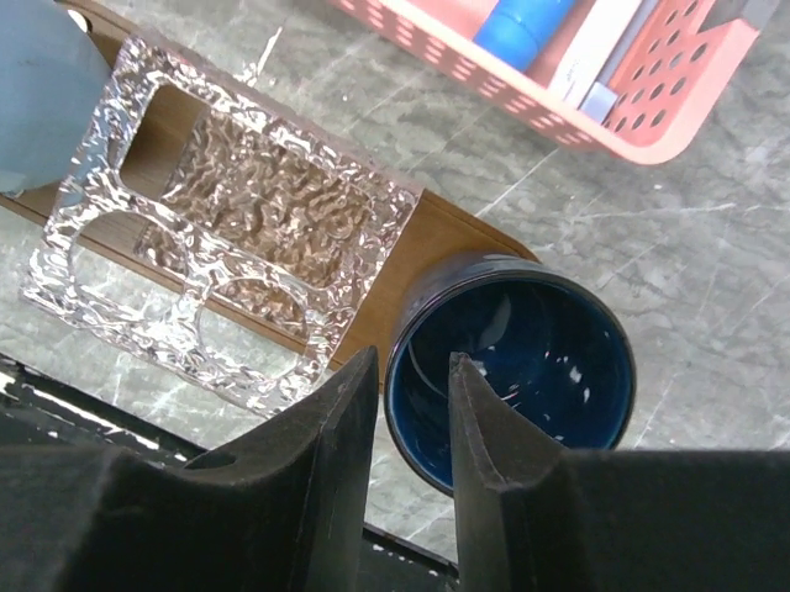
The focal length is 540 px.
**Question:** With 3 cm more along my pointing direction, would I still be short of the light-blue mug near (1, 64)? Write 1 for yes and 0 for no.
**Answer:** 1

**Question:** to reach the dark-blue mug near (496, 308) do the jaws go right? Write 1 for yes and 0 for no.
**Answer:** 1

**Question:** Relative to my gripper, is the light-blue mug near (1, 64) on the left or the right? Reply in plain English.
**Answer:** To center on the light-blue mug near (1, 64), the arm must translate left.

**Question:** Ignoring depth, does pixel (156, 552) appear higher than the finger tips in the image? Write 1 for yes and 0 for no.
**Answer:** 0.

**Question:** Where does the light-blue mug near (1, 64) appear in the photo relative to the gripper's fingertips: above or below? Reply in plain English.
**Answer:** In the photo, the light-blue mug near (1, 64) is above the gripper's fingertips.

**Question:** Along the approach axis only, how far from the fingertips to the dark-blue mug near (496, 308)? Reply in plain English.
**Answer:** The approach depth from the fingertips to the dark-blue mug near (496, 308) is about 80 mm.

